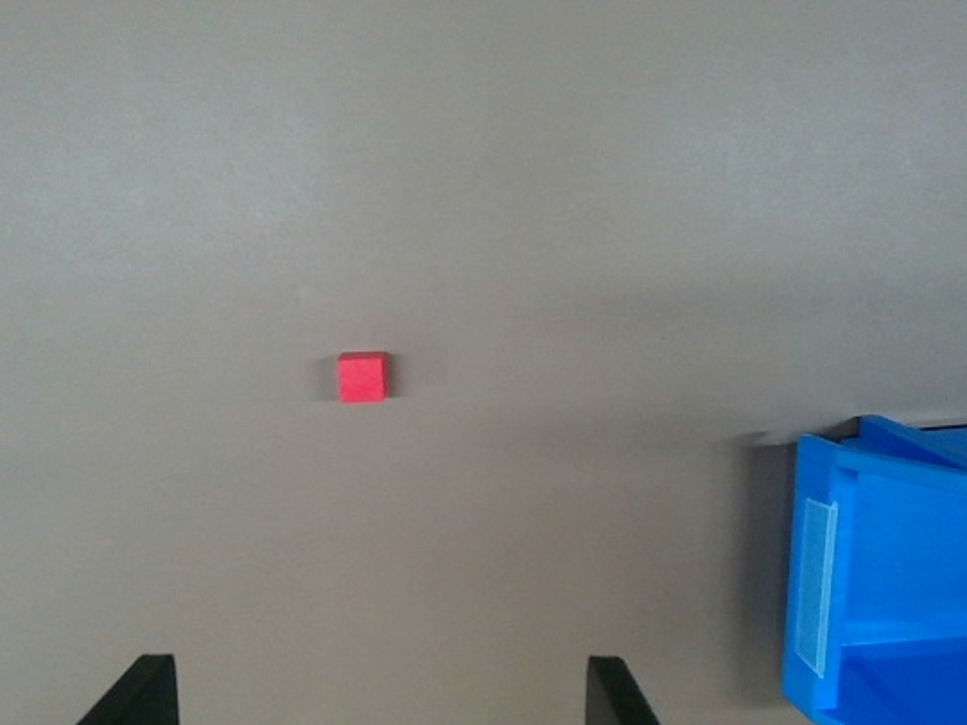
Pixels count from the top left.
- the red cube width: 38 mm
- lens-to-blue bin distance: 630 mm
